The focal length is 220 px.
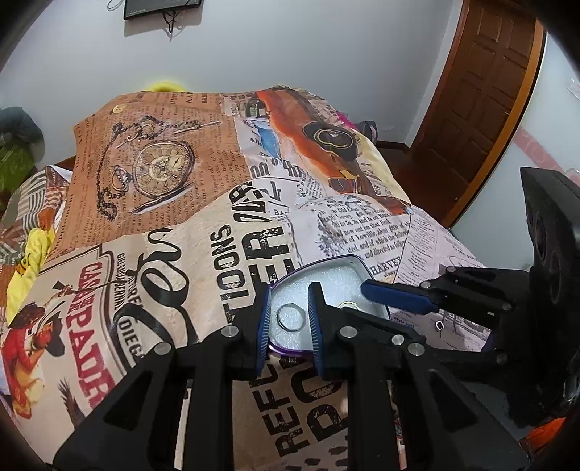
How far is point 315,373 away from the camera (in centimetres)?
14.5

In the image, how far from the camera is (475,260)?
234 millimetres

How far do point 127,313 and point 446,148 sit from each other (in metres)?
2.13

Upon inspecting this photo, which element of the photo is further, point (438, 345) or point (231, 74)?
point (231, 74)

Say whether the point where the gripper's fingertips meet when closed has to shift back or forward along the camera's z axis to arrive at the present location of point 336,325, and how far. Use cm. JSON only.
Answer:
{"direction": "back", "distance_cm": 4.5}

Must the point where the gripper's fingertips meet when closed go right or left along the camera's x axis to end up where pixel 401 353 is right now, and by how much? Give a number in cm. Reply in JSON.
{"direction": "right", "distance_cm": 4.1}

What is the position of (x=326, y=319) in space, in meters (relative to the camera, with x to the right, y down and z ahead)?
(0.015, 0.037, 0.090)

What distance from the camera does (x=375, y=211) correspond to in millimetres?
272

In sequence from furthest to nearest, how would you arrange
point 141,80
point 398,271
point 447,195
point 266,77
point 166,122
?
1. point 447,195
2. point 266,77
3. point 141,80
4. point 166,122
5. point 398,271

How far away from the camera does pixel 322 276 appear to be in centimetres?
17.6

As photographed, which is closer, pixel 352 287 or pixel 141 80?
pixel 352 287

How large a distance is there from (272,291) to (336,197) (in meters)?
0.17

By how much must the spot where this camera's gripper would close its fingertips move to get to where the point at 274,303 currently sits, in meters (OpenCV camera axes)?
(-0.012, 0.015, 0.025)

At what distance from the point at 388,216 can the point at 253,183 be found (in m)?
0.19

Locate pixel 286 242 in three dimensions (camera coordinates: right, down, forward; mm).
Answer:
(-3, 9, 208)

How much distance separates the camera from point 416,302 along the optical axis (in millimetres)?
124

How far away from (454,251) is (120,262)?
0.46m

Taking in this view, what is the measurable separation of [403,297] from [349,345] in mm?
81

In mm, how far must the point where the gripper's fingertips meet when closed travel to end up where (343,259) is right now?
68

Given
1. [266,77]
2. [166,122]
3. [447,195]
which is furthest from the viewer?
[447,195]

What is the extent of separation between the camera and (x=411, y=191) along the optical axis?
1494 mm

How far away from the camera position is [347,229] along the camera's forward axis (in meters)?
0.24

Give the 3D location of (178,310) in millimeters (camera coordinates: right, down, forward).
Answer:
(-98, 67, 169)

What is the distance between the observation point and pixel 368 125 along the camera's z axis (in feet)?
4.45

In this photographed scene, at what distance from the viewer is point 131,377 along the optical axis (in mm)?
48

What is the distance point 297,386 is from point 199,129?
46.6cm
